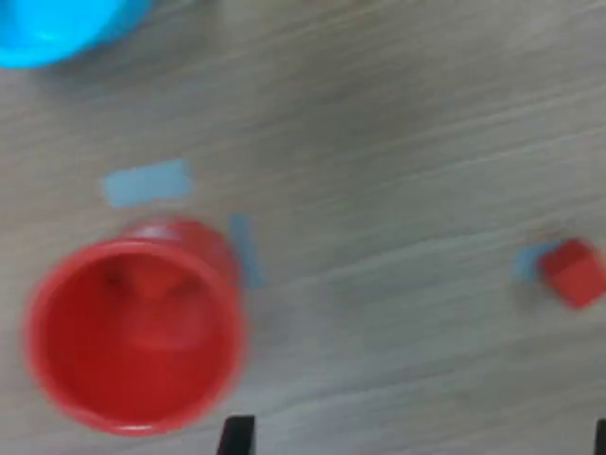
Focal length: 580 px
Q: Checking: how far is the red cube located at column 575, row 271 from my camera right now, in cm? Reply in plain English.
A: Seen from the camera, the red cube located at column 575, row 271 lies at a depth of 30.0 centimetres.
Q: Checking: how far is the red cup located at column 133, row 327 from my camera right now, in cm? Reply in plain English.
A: Seen from the camera, the red cup located at column 133, row 327 lies at a depth of 32.4 centimetres.
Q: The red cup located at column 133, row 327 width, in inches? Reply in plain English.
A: The red cup located at column 133, row 327 is approximately 3.7 inches in width.
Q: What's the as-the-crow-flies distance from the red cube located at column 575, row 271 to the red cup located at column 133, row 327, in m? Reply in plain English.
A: Between the red cube located at column 575, row 271 and the red cup located at column 133, row 327, the distance is 0.237 metres.
